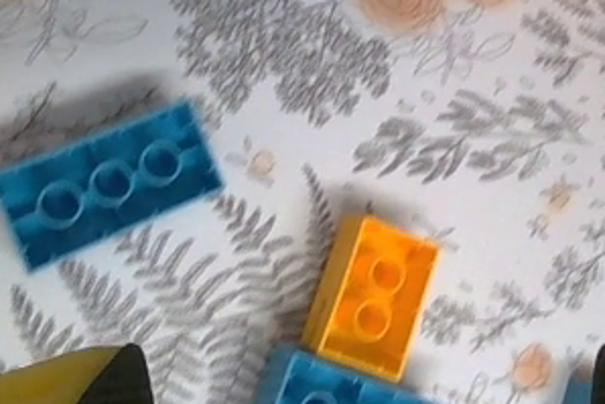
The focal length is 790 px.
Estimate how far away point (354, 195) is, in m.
0.295
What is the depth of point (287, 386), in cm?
26.0
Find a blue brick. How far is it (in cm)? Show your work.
Pixel: (90, 191)
Endpoints: (8, 223), (206, 143)
Apparent span = √((206 − 8)² + (223 − 143)²) = 214 px
Physical span ≈ 6.3 cm
Distance = focal length × physical span ÷ apparent span = 790 × 6.3 ÷ 214 = 23.3 cm
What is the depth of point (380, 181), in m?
0.299
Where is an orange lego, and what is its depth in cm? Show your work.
Pixel: (364, 315)
Endpoints: (348, 365), (394, 228)
Apparent span = √((394 − 348)² + (365 − 228)²) = 145 px
Physical span ≈ 4.8 cm
Distance = focal length × physical span ÷ apparent span = 790 × 4.8 ÷ 145 = 26.2 cm
